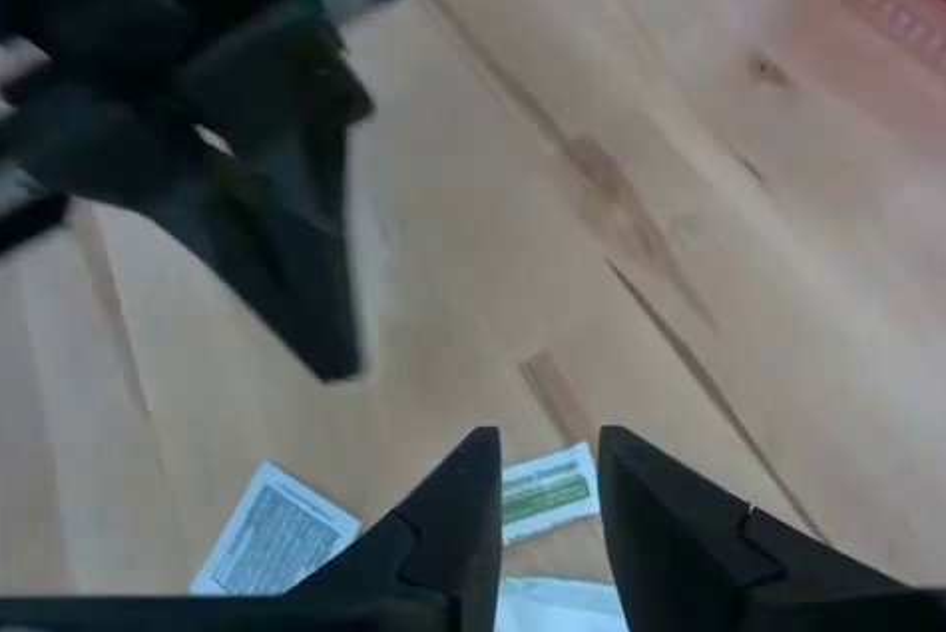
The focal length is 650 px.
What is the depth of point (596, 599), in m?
0.18
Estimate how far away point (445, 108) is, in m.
0.26
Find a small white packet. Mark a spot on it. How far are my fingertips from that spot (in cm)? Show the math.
Where the fingertips would meet: pixel (563, 463), depth ≈ 10.9 cm
Small white packet: pixel (552, 483), depth ≈ 19.4 cm
Ahead = object depth - fingertip depth = 19.4 - 10.9 = 8.5 cm
Right of the fingertips ≈ 0.5 cm
Down from the fingertips ≈ 2.0 cm
Distance = √(ahead² + right² + down²) = √(8.5² + 0.5² + 2.0²) = 8.7 cm
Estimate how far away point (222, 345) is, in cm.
25.1
